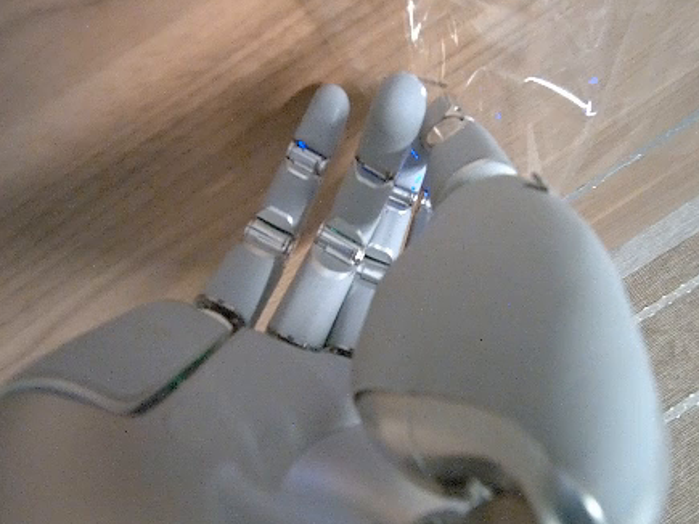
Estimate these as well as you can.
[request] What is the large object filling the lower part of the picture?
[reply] A robotic hand
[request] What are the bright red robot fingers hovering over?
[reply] The robot fingers are grey, not bright red, and they are over a wood-grain surface.
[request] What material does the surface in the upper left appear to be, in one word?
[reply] Wood
[request] distance point 159,34 and the point at pixel 534,49
Report lengths in cm. Say it as you would aloud.
[reply] fifteen centimetres
